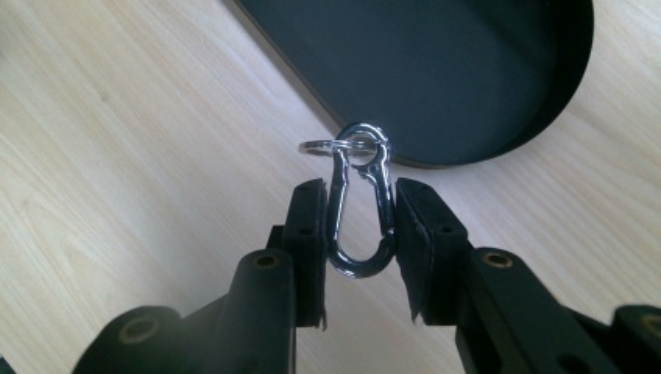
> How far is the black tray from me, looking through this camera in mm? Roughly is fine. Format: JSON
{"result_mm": 208}
